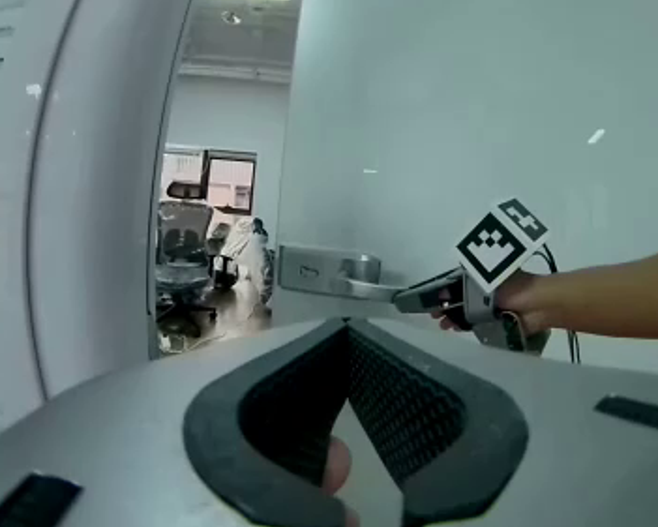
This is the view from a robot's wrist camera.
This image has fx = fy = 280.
> How far are the spot at pixel (484, 180) and the spot at pixel (505, 192) from each other (cm)? Just the number.
4.5
> How far are the spot at pixel (448, 259) and the spot at pixel (222, 239) from each other (cm)? Just the number.
289.7
> How far are the spot at pixel (265, 391) and the spot at pixel (192, 171) from each other (cm)? Just the number.
375.8
> How far is the spot at pixel (265, 391) from me, looking through this camera (cm)? Just the number.
7.9
> Which is closer to the camera if you compare the spot at pixel (484, 180) and the spot at pixel (192, 171)?
spot at pixel (484, 180)
> In this picture, how far from the camera is the spot at pixel (448, 259) (cm)? Just the number.
54.7
> Checking: how far is the spot at pixel (222, 239) from my camera right now (cm)? Just the number.
305.9
> Determine whether the spot at pixel (505, 192) is positioned at a distance of less than 100 centimetres from the camera. Yes or no?
Yes
